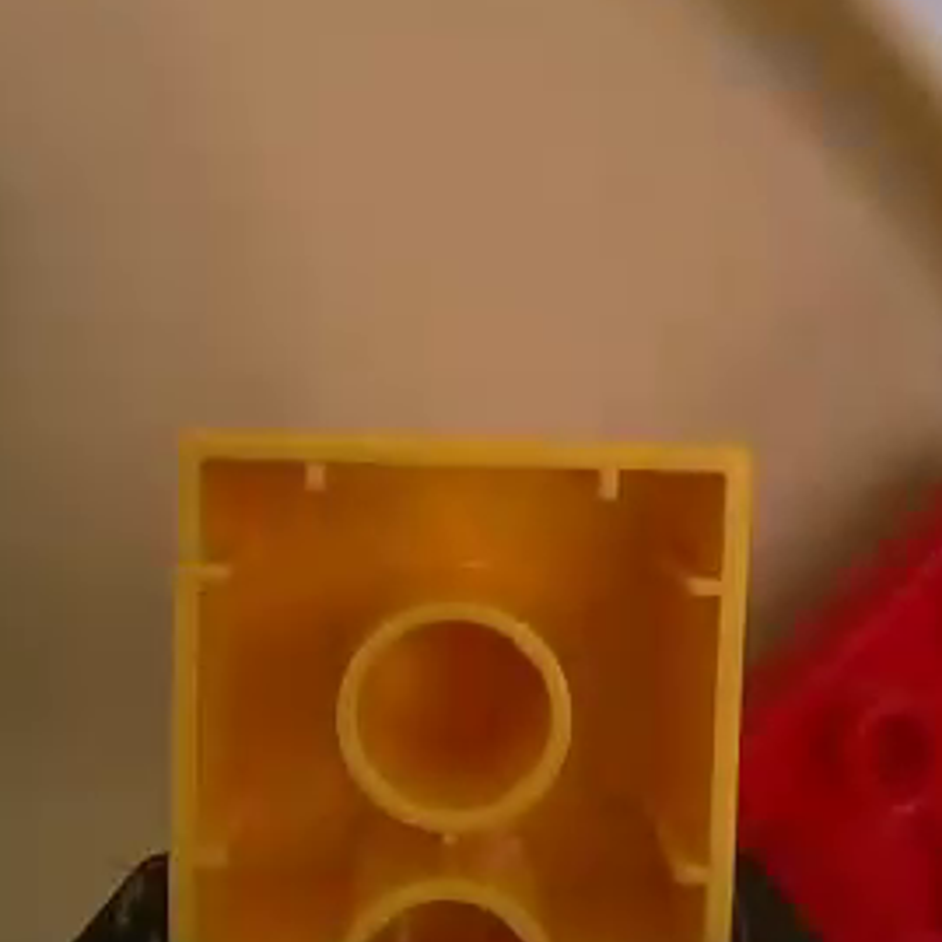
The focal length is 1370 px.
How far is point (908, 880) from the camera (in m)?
0.11
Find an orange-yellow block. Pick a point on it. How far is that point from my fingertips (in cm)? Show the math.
Where the fingertips would meet: pixel (411, 937), depth ≈ 9.5 cm
Orange-yellow block: pixel (456, 656), depth ≈ 8.4 cm
Ahead = object depth - fingertip depth = 8.4 - 9.5 = -1.1 cm
Right of the fingertips ≈ 0.3 cm
Down from the fingertips ≈ -2.1 cm
Distance = √(ahead² + right² + down²) = √((-1.1)² + 0.3² + (-2.1)²) = 2.4 cm
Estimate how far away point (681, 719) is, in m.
0.08
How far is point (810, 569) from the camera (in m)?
0.13
